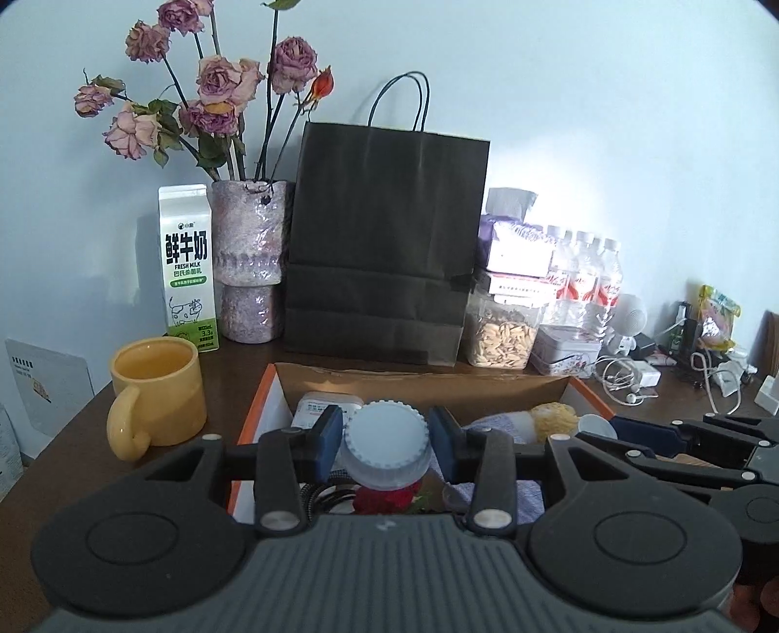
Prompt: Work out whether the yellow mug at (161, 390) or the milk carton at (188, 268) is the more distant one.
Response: the milk carton

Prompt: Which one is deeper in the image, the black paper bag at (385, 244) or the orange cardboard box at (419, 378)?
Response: the black paper bag

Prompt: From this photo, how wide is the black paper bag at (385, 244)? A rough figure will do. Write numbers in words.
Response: twenty-five centimetres

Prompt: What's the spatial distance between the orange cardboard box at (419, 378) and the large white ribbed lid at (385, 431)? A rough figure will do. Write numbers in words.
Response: twenty-two centimetres

